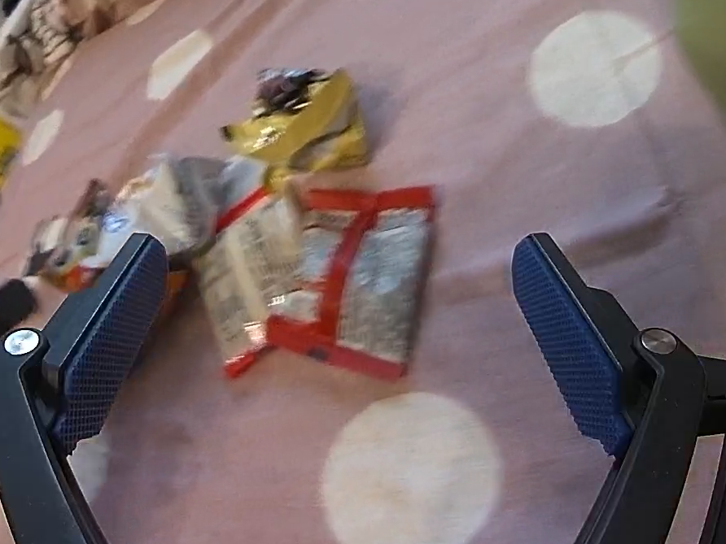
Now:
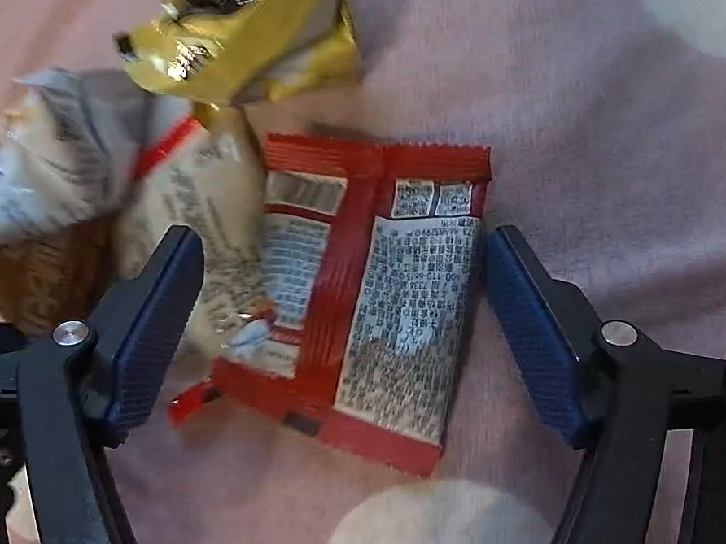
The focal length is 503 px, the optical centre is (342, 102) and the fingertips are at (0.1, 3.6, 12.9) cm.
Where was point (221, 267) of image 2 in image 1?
[274, 269]
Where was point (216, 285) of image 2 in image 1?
[270, 279]
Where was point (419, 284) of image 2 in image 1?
[390, 260]
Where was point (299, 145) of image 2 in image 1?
[326, 195]
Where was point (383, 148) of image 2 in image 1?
[377, 195]
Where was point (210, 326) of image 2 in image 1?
[265, 303]
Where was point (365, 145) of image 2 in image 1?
[366, 195]
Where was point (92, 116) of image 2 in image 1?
[194, 186]
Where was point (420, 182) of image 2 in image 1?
[396, 211]
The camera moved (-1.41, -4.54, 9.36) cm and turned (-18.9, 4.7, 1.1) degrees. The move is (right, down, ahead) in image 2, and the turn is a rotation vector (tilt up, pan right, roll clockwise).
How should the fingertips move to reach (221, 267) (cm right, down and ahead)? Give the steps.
In image 1: (274, 269)
Lens distortion: small
With the camera's turn undone = (274, 269) rotated by (18.9, -4.7, -1.1) degrees = (237, 100)
Parallax in y = 100 - 267 = -167 px
Pixels from centre = 100 - 102 = -2 px
Depth = (focal length · move down - pixels from centre · move ahead) / parallax = (503 · (-4.54) - (-2) · 9.36) / (-167) = (-2283.62 - (-18.72)) / (-167) = -2264.9 / (-167) = 13.6 cm
Right of the camera ≈ -3.4 cm
Down from the camera ≈ 4.7 cm
Offset = (right, down, depth) - fingertips = (-3.4, 4.7, 13.6) - (0.1, 3.6, 12.9) = (-3.5, 1.1, 0.7) cm
Between the fingers? maybe
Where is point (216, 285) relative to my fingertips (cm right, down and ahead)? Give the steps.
In image 1: (270, 279)
Lens distortion: large, but it mostly cancels out here
With the camera's turn undone = (270, 279) rotated by (18.9, -4.7, -1.1) degrees = (234, 109)
Parallax in y = 109 - 285 = -176 px
Pixels from centre = 109 - 102 = 7 px
Depth = (focal length · move down - pixels from centre · move ahead) / parallax = (503 · (-4.54) - 7 · 9.36) / (-176) = (-2283.62 - 65.52) / (-176) = -2349.14 / (-176) = 13.3 cm
Right of the camera ≈ -3.6 cm
Down from the camera ≈ 5.2 cm
Offset = (right, down, depth) - fingertips = (-3.6, 5.2, 13.3) - (0.1, 3.6, 12.9) = (-3.7, 1.6, 0.4) cm
Between the fingers? maybe
